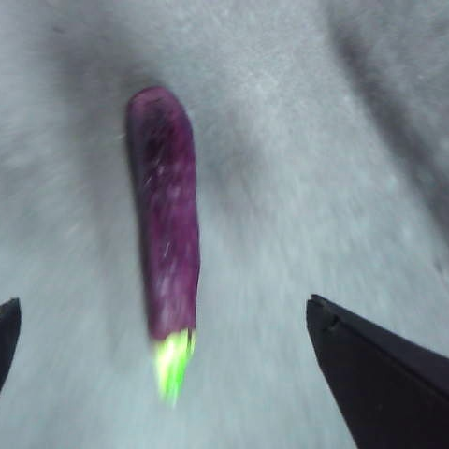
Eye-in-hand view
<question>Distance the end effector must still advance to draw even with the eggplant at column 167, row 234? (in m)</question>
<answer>0.119 metres along the approach axis.</answer>
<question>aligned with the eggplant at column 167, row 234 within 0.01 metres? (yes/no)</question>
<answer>No.</answer>
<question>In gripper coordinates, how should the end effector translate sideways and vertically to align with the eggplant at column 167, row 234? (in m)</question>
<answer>It's 0.002 metres to the right and 0.022 metres down.</answer>
